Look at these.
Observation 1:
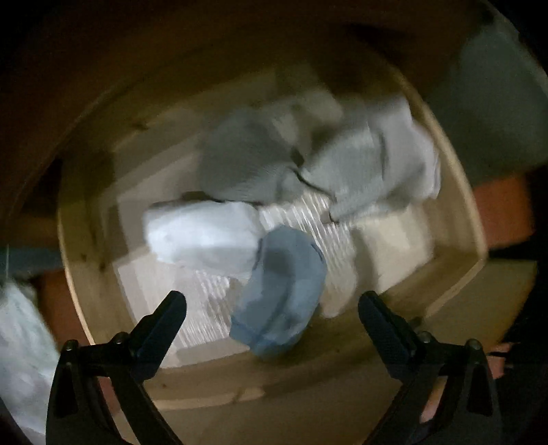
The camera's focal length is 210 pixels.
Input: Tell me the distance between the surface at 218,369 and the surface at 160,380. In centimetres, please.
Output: 7.2
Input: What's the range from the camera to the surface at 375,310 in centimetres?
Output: 8.7
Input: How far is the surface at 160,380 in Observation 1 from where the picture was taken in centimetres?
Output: 15.8
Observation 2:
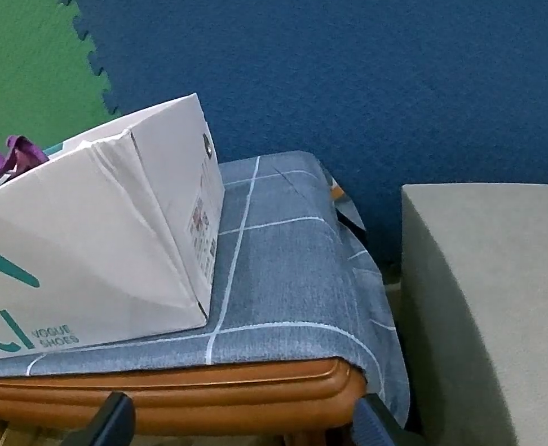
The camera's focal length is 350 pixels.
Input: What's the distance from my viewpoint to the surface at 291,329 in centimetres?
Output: 15.4
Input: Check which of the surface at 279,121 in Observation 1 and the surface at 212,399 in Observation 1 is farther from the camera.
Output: surface at 279,121 in Observation 1
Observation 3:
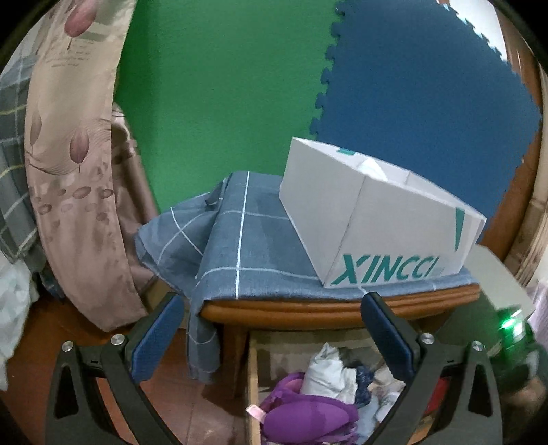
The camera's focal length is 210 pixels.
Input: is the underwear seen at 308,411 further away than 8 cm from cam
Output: Yep.
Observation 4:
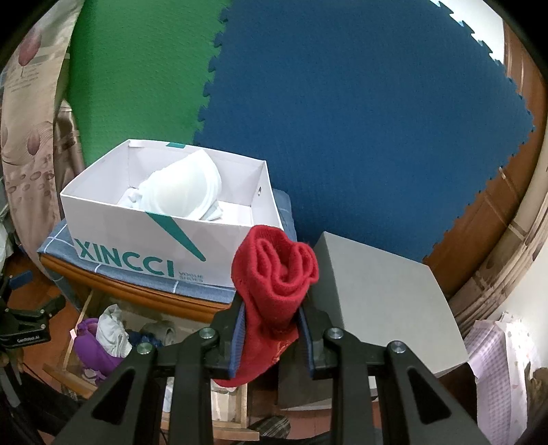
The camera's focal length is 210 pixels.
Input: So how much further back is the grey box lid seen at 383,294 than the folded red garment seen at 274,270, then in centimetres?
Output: 33.4
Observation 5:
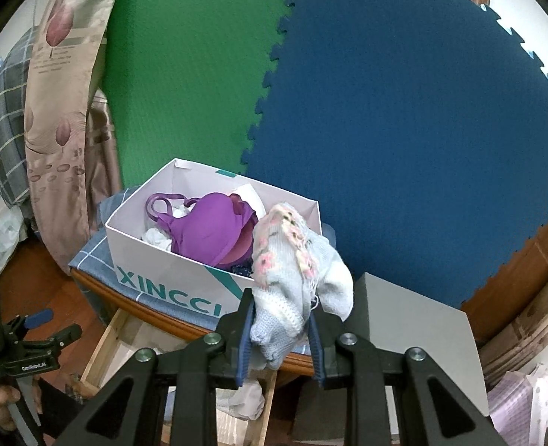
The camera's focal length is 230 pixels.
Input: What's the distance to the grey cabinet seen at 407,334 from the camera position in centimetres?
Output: 42.0
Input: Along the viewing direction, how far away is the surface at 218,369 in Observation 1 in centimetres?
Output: 16.5
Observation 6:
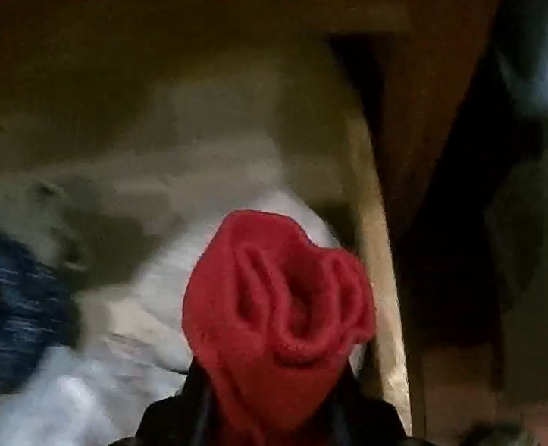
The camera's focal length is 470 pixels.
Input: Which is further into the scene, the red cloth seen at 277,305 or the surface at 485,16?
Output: surface at 485,16
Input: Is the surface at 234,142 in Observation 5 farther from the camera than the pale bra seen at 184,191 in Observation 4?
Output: Yep.
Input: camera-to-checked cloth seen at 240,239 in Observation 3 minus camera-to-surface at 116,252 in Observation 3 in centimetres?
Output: -18.6
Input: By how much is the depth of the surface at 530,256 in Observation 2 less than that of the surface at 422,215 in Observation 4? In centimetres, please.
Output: 38.7
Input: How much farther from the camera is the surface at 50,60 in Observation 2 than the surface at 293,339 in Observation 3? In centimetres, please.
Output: 13.4
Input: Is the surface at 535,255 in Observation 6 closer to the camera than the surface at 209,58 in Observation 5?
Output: Yep.
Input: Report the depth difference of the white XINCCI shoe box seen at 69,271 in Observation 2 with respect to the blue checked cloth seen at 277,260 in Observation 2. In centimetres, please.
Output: -6.3
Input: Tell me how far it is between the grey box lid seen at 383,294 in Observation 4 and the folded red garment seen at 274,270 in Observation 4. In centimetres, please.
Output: 44.2
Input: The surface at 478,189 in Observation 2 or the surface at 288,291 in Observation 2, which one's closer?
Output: surface at 288,291 in Observation 2
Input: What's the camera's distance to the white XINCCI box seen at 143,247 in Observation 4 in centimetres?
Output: 22.1
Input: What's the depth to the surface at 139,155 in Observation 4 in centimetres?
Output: 34.6
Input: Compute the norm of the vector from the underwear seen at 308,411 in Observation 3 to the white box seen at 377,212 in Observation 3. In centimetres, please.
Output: 23.1
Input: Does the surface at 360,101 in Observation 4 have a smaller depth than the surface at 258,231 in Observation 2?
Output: Nope.
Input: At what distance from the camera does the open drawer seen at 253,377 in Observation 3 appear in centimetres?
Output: 24.0
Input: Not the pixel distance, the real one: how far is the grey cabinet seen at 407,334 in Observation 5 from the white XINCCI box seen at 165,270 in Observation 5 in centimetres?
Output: 51.2
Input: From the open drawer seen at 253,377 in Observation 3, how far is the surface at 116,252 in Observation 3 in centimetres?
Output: 44.3
